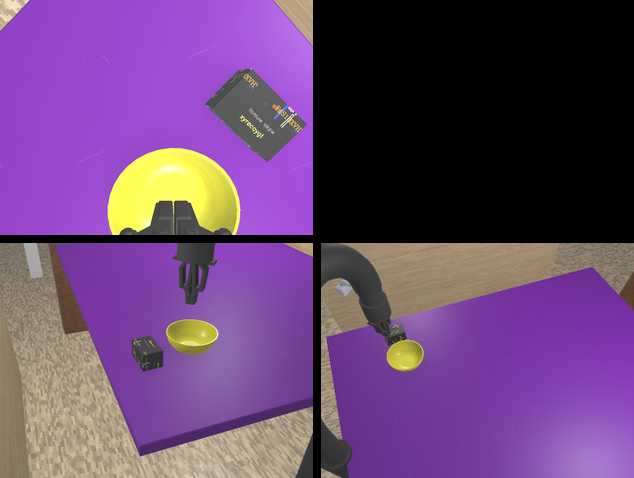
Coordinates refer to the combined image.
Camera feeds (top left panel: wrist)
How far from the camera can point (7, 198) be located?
1.055 ft

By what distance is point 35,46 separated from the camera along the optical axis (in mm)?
300

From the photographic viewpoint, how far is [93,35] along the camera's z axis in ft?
0.978

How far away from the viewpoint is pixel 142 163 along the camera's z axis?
0.947 feet

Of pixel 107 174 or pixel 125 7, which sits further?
pixel 107 174

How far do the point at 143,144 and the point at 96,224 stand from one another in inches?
4.34

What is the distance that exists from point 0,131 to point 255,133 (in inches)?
10.68

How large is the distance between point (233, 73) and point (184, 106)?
6.4 centimetres

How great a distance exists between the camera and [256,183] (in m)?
0.315

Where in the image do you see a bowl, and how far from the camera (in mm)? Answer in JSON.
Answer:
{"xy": [173, 185], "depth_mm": 313}

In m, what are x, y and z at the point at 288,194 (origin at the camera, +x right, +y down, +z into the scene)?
(0.149, 0.086, 0.316)

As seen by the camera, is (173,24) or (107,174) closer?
(173,24)

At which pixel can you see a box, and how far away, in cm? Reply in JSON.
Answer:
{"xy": [256, 113], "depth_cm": 26.0}

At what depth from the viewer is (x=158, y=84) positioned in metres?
0.303

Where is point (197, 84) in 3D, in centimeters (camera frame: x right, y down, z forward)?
(4.5, -3.6, 30.3)

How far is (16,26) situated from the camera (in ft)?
0.978

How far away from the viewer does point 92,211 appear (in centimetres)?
32.2

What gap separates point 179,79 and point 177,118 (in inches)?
1.68
